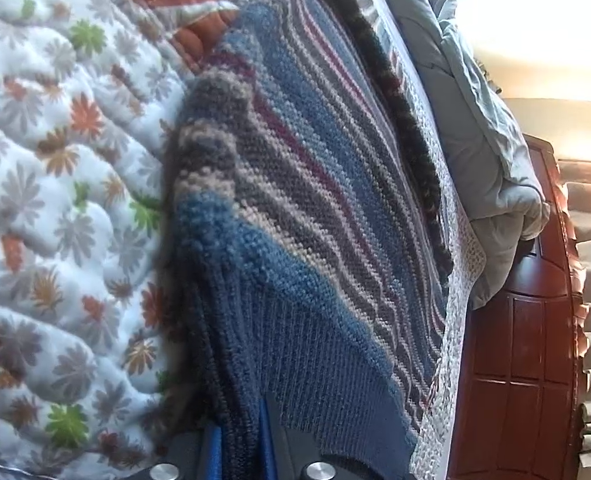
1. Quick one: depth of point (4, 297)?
0.061 meters
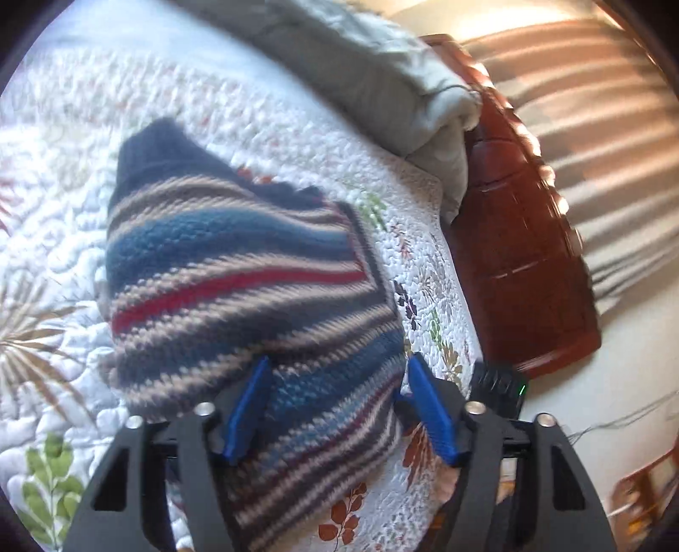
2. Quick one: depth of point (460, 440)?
0.062 meters
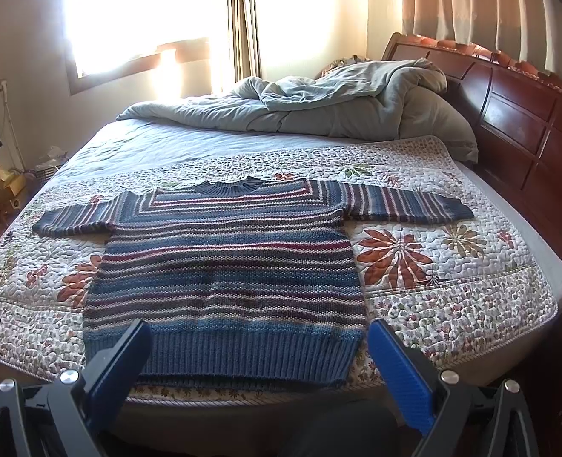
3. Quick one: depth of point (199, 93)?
1.915 meters
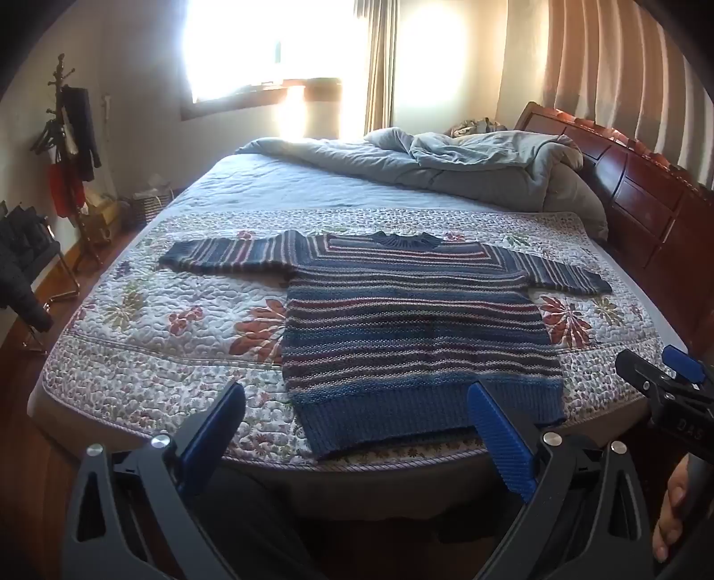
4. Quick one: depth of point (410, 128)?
1.818 meters
